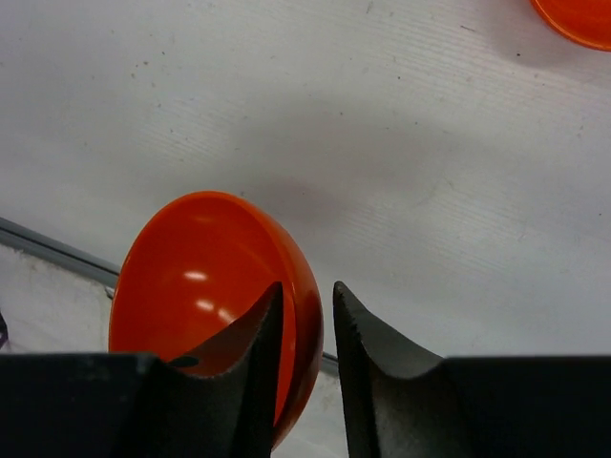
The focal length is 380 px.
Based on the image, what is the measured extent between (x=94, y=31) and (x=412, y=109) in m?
0.25

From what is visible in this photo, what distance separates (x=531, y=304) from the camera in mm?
284

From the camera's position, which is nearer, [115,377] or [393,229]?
[115,377]

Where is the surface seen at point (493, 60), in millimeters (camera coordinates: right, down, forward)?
(114, -111, 236)

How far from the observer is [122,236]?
13.47 inches

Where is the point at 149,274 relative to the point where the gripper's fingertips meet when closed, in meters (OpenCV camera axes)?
(-0.079, 0.002, 0.035)

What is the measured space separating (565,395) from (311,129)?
26.0cm

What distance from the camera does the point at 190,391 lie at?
0.148 feet

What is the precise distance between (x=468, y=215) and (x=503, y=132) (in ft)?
0.20

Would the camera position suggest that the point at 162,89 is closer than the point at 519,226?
No

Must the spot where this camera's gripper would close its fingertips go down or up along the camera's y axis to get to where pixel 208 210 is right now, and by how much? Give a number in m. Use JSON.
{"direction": "up", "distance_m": 0.029}

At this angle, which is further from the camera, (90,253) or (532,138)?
(90,253)

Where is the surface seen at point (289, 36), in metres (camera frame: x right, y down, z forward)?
(-0.016, -0.136, 0.256)

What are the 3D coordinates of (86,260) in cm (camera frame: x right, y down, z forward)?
(-22.0, 2.4, 36.0)

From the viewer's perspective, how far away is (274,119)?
0.28 meters

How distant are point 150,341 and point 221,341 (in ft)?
0.38

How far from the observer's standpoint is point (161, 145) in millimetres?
304

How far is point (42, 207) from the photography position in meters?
0.35

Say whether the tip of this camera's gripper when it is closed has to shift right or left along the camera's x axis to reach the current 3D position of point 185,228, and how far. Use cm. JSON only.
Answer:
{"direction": "left", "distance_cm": 5.7}

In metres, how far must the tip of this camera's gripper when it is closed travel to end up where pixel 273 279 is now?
0.03

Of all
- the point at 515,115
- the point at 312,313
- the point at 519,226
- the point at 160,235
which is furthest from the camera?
the point at 519,226

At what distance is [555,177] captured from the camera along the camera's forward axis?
0.823ft

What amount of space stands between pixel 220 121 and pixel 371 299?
0.18 metres

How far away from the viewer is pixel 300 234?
0.30m

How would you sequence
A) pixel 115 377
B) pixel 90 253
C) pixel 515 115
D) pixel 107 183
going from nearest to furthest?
pixel 115 377, pixel 515 115, pixel 107 183, pixel 90 253

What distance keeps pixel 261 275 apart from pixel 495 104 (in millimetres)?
191

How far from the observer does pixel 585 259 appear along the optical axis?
264 mm
